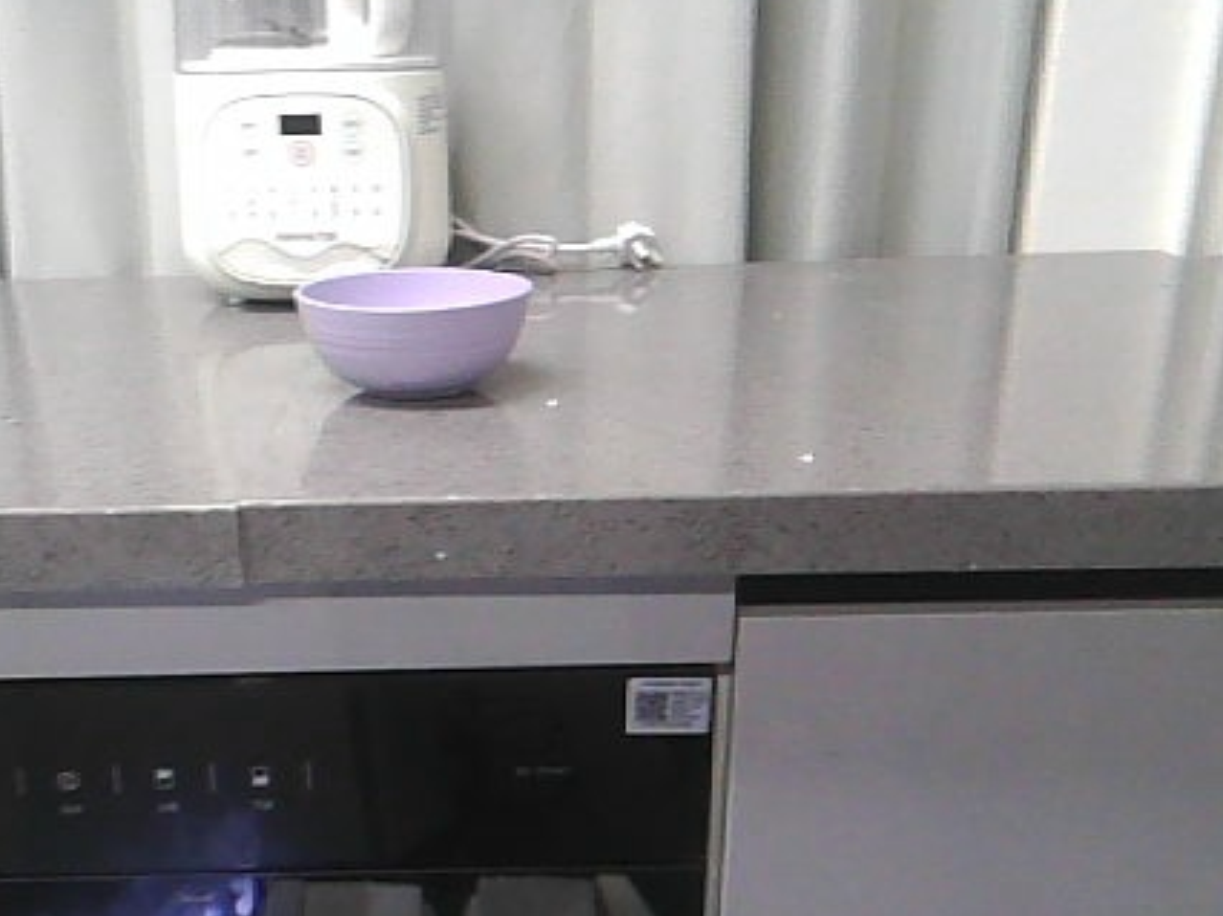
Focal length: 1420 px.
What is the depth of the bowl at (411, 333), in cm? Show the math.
Physical size ≈ 11.7 cm
Edge pixels: (305, 333), (518, 333)
Size in pixels = 518 - 305 = 213 px
Depth = focal length × physical size / size in pixels = 1420 × 11.7 / 213 = 78.0 cm
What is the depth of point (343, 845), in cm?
71.8
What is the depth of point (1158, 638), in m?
0.654
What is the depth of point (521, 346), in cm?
92.7
